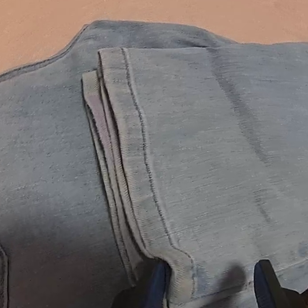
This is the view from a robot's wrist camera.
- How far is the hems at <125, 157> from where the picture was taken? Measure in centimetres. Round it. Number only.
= 15
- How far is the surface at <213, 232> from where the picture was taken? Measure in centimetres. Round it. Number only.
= 15
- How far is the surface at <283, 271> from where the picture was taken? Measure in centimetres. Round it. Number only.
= 15
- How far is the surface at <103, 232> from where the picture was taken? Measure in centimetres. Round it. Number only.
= 14
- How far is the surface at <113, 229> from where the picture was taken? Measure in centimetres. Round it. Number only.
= 14
